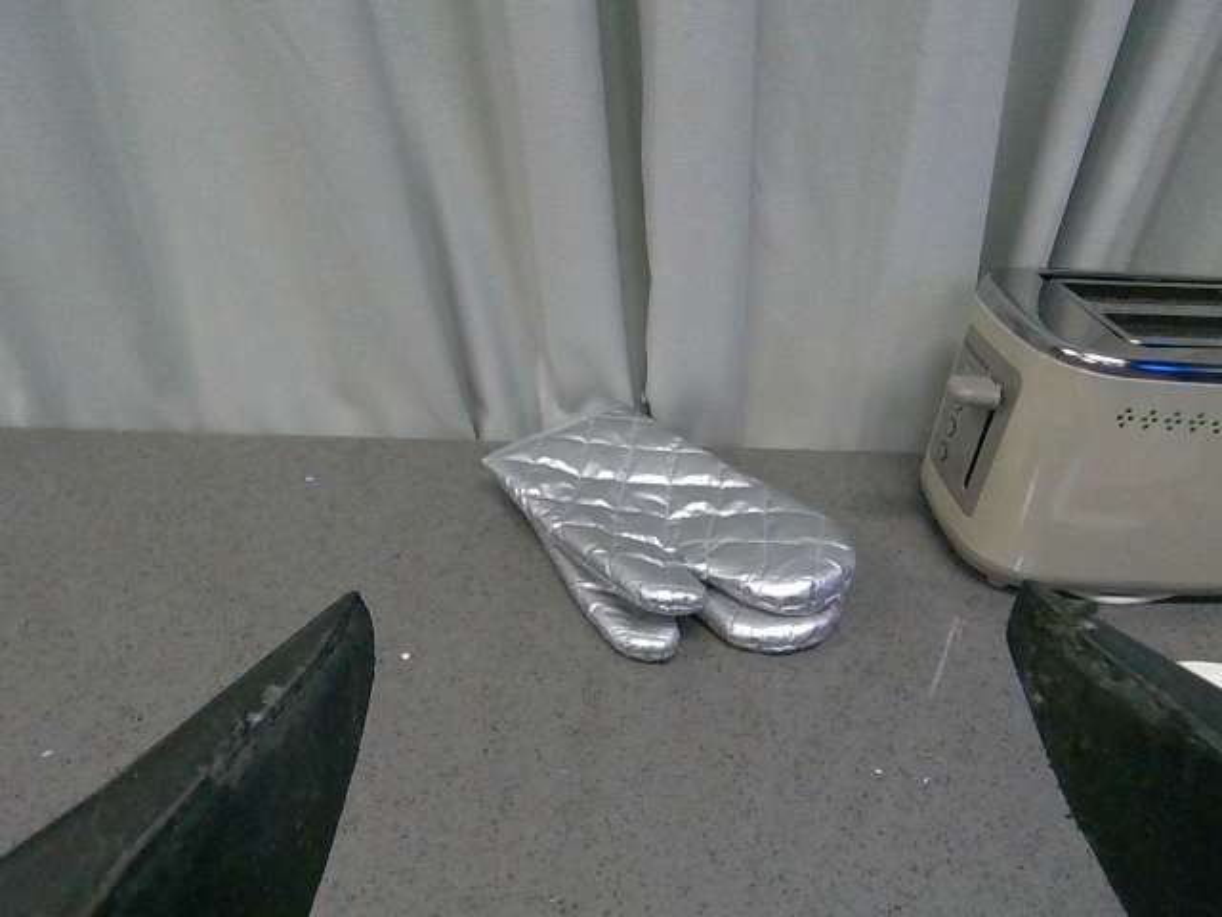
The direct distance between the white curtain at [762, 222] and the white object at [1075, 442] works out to 27 cm.
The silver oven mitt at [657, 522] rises 5 cm from the table.
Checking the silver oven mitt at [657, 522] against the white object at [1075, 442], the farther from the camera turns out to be the silver oven mitt.
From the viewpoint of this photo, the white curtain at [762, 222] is 59 cm away.
